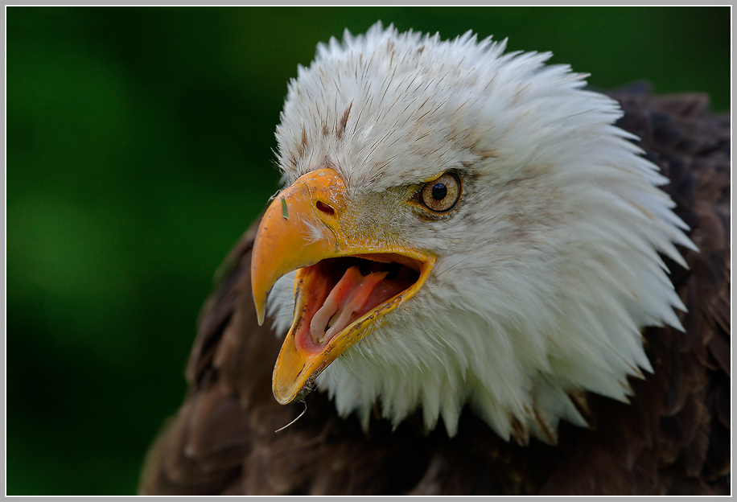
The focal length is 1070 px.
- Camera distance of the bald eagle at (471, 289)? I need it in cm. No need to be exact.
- Around 35 cm
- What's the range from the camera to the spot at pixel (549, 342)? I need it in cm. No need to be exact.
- Around 37 cm
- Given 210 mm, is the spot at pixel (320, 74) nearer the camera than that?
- No
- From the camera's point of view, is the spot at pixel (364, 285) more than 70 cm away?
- No
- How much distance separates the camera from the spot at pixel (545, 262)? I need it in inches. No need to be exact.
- Around 14 in
